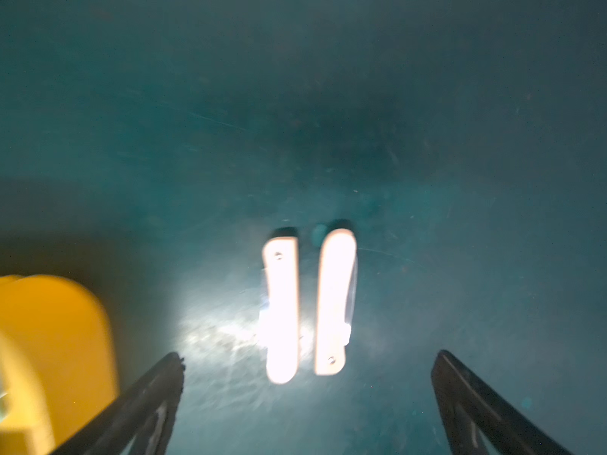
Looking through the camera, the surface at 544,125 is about 17.9 cm away.
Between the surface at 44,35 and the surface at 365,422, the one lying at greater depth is the surface at 365,422.
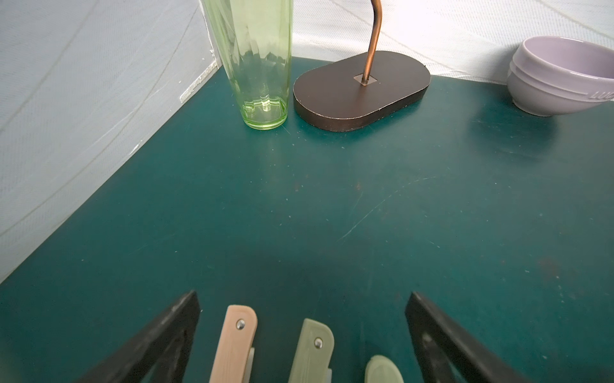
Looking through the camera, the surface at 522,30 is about 29.9 cm away.
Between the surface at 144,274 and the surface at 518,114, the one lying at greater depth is the surface at 518,114.
